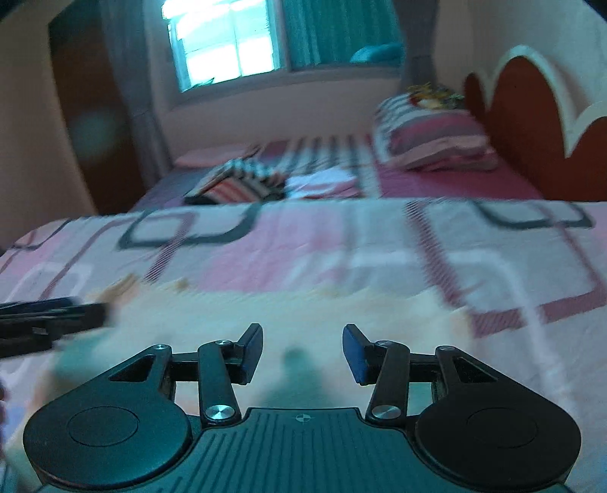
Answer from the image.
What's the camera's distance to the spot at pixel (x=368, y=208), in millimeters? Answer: 381
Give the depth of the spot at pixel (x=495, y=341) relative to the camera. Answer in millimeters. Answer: 192
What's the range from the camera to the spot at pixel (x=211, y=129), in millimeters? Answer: 1782
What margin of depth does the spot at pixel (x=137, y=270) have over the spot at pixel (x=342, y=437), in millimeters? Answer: 289
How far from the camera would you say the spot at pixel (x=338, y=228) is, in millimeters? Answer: 347
